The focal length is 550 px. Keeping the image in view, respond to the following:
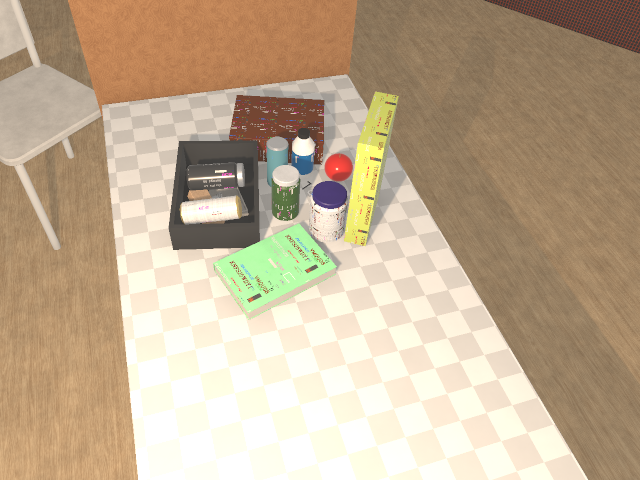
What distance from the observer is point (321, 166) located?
58.87 inches

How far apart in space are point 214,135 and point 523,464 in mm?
1114

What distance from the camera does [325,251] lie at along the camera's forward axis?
1301 mm

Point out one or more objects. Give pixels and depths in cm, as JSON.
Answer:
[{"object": "can", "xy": [211, 210], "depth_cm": 124.3}, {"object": "box", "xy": [277, 122], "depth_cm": 148.6}]

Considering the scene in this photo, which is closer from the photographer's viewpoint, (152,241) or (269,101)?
(152,241)

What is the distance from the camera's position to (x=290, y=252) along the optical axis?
49.45 inches

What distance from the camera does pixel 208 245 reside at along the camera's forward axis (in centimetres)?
127.6

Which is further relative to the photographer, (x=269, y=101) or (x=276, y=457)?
(x=269, y=101)

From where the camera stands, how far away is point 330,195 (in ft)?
4.064

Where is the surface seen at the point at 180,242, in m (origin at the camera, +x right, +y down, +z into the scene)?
(-0.319, 0.006, 1.260)

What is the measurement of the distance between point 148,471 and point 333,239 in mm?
628

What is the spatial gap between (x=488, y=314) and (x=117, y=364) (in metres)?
1.243

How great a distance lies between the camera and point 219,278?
123.2cm

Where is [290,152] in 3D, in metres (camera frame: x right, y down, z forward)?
(-0.078, -0.233, 1.467)

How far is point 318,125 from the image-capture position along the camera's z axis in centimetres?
148.8

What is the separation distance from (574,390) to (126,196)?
1566 mm

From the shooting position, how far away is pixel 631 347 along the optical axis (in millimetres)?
2001

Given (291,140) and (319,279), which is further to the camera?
(291,140)
